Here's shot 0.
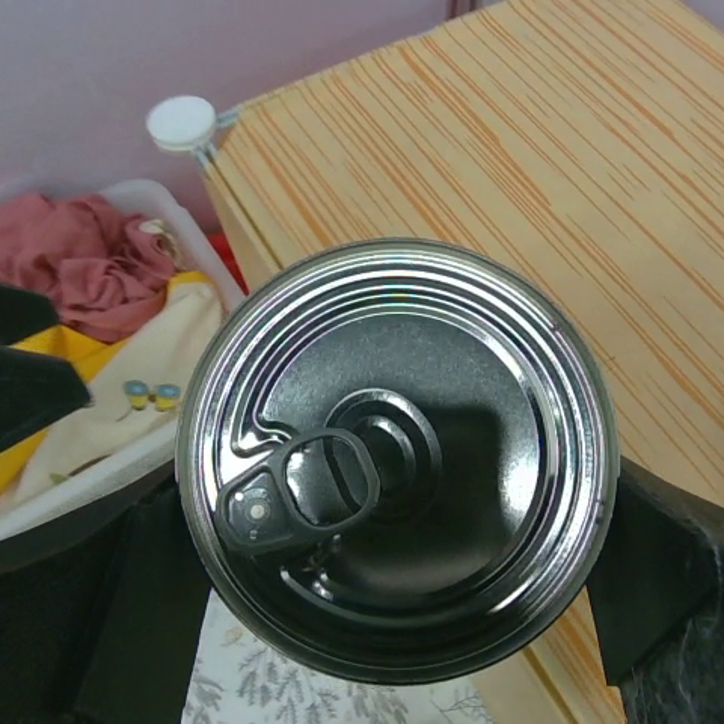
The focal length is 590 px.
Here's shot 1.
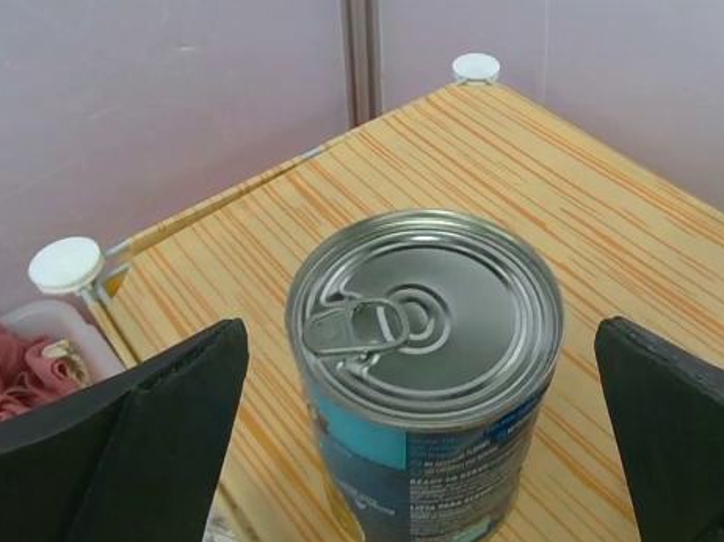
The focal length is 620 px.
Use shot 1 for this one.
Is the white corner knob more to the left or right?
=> left
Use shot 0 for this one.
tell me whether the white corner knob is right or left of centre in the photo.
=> left
